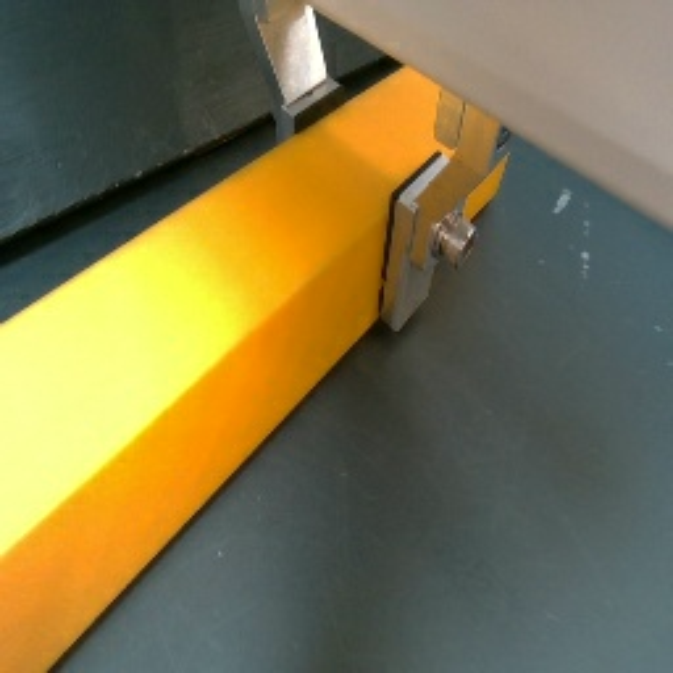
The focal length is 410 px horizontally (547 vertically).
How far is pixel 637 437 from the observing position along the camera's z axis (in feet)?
0.41

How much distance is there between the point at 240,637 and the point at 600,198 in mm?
199

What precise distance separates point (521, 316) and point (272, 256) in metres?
0.10

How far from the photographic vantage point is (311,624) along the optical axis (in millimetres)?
98

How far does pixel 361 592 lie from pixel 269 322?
5.5 cm

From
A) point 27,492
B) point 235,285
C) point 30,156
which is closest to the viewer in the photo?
point 27,492

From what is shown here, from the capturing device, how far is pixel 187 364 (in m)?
0.09

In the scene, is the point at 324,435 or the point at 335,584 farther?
the point at 324,435

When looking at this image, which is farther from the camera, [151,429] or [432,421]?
[432,421]

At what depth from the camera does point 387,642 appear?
0.10m

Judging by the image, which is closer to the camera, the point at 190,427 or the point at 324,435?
the point at 190,427

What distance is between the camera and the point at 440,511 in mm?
112

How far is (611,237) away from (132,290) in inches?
7.25

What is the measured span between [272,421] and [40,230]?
0.12 metres

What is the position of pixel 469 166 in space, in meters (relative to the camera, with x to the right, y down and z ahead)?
(0.036, -0.034, 0.106)

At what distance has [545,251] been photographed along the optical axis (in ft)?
0.55

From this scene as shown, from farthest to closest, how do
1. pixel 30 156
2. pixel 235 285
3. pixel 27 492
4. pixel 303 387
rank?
pixel 30 156
pixel 303 387
pixel 235 285
pixel 27 492

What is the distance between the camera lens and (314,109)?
0.420ft

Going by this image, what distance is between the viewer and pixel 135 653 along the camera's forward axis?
0.09 meters

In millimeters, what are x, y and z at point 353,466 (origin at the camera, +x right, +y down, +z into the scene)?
(7, 27, 118)

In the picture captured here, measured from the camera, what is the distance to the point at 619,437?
0.410 ft

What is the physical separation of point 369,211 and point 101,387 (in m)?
0.07

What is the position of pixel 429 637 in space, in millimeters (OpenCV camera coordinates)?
(24, 53, 97)
